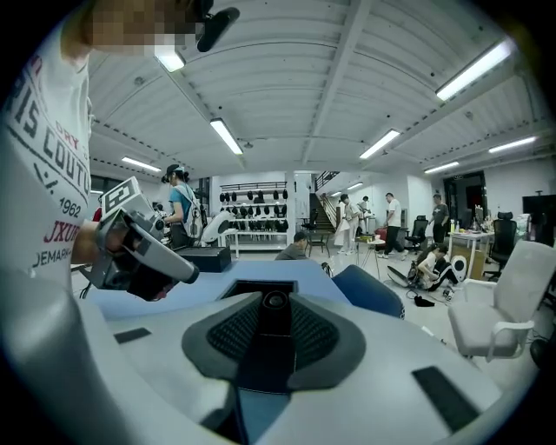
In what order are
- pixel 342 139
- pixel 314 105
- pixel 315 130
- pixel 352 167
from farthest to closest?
pixel 352 167 > pixel 342 139 > pixel 315 130 > pixel 314 105

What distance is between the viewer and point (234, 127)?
2136 millimetres

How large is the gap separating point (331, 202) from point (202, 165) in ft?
15.049

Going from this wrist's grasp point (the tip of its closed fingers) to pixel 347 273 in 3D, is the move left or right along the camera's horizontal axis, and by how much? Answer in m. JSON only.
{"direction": "right", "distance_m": 0.266}

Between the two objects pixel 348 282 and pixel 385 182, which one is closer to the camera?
pixel 348 282

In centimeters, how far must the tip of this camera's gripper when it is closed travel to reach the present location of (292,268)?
45.8

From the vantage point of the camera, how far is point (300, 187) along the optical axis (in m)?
4.561

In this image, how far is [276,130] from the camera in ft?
7.745

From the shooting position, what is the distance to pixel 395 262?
2.317 metres

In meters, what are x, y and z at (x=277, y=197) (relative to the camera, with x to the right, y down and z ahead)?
(-0.029, -0.719, 3.586)

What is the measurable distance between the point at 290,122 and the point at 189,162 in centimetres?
299.3

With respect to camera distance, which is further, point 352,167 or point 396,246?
point 352,167

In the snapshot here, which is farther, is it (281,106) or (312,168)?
(312,168)

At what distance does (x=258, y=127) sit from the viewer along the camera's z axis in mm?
2213

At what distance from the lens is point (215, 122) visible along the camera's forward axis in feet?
5.002

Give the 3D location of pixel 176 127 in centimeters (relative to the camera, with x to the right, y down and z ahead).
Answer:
(-192.0, -181.8, 175.9)

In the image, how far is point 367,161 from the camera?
3.325 m

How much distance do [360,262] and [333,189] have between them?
2873 millimetres

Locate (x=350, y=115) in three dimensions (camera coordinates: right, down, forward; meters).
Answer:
(1.281, -1.933, 1.759)

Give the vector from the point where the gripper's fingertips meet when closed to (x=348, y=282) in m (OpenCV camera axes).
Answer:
(0.253, 0.155, 0.298)

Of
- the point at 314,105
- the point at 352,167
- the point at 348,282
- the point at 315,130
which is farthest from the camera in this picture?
the point at 352,167

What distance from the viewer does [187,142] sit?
230.5 cm

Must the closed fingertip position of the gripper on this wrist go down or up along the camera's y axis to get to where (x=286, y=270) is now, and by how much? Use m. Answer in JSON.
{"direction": "down", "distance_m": 0.138}

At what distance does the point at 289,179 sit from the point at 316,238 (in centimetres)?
194.3

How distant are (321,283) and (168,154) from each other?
13.611 ft

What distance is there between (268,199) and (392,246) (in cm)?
368.8

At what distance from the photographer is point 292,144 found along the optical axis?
9.579 feet
